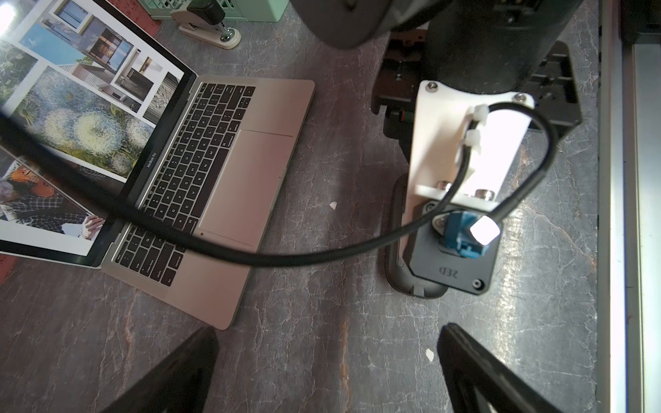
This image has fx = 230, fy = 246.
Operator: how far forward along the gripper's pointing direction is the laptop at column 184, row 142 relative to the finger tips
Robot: Roughly 11 inches.
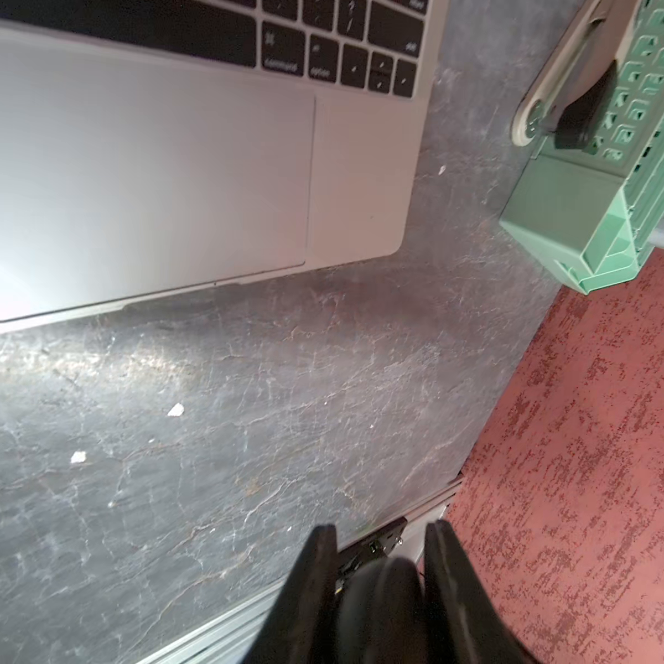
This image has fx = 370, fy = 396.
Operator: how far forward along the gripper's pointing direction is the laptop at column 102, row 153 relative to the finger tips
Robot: Roughly 4 inches.
